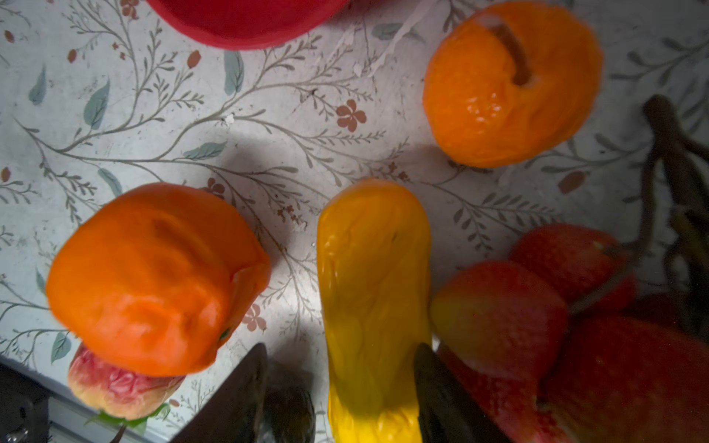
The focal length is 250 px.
Q1. Quick one: depth of the round orange @ (510, 88)? (in centimetres)
A1. 7.4 cm

Q2. Quick one: depth of the yellow fruit @ (372, 276)? (in centimetres)
A2. 8.8 cm

Q3. Quick one: depth of point (356, 322)? (in centimetres)
A3. 9.1 cm

